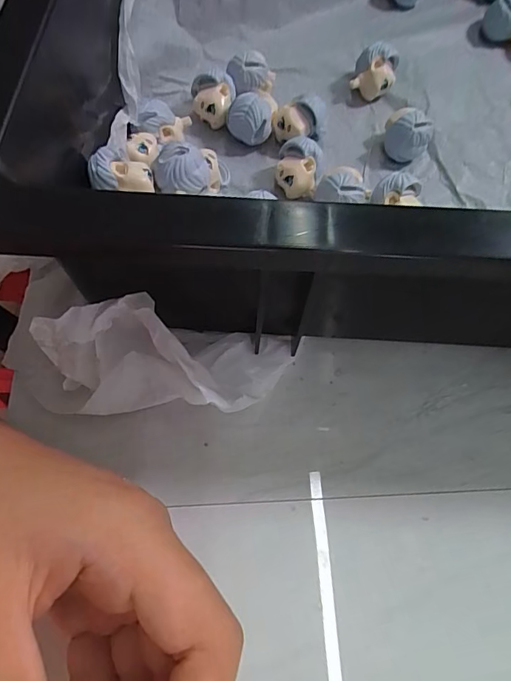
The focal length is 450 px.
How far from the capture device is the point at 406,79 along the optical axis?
0.858 feet

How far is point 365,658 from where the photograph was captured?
15.8 cm

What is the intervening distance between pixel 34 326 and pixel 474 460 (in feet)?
0.585

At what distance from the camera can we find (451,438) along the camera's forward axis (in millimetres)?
192

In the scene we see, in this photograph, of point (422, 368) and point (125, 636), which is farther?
point (422, 368)

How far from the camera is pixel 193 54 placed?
0.265 meters

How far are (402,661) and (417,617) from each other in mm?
15

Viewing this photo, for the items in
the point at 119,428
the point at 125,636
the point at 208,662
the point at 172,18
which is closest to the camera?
the point at 208,662

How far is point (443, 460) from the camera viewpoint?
188 millimetres

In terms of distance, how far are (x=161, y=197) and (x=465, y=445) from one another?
157 millimetres

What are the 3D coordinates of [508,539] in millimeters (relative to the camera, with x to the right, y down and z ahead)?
(98, 77, 176)

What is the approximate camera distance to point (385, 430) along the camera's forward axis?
7.58 inches

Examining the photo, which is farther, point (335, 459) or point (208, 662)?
point (335, 459)

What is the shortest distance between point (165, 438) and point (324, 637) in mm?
94

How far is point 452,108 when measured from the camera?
256 mm

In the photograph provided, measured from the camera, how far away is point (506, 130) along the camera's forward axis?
252 millimetres

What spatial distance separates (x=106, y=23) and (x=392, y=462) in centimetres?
24.0

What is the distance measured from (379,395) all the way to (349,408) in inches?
0.60

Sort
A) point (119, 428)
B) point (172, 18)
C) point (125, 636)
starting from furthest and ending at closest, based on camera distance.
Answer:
point (172, 18), point (119, 428), point (125, 636)

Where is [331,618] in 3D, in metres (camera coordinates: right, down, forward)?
(0.027, 0.100, 0.163)

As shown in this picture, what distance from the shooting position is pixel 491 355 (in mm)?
207

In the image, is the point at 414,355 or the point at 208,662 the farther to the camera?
the point at 414,355

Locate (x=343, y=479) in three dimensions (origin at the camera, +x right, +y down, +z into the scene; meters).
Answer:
(0.036, 0.056, 0.184)
